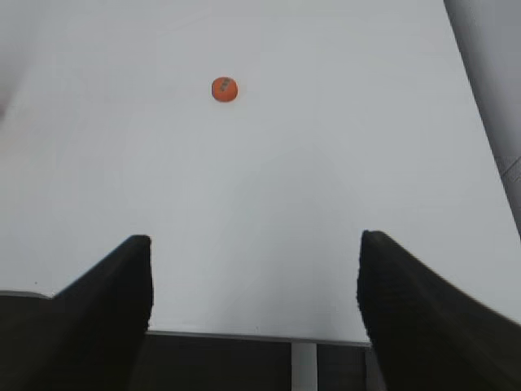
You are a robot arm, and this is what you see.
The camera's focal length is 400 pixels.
**Question:** I'd like to know the width of the cap seen at [224, 88]. Measure in inches. Leave out the unit.
**Answer:** 1.2

**Question:** Estimate depth: the cap seen at [224, 88]. Measure in inches. Leave out the unit.
**Answer:** 17.6

